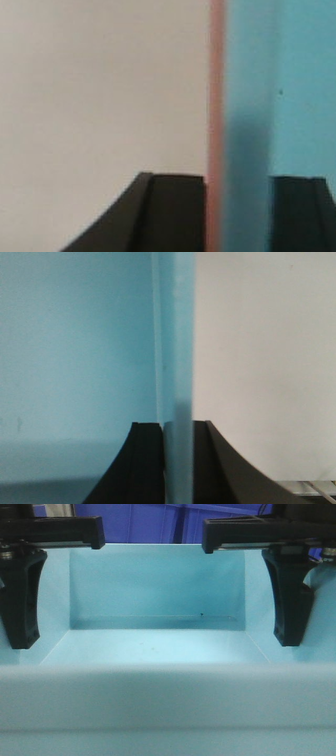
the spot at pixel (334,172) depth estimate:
21.5 cm.
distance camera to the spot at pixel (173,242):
9.3 cm.
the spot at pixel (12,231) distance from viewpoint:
27.3 cm.
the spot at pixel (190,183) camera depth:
10.9 cm.
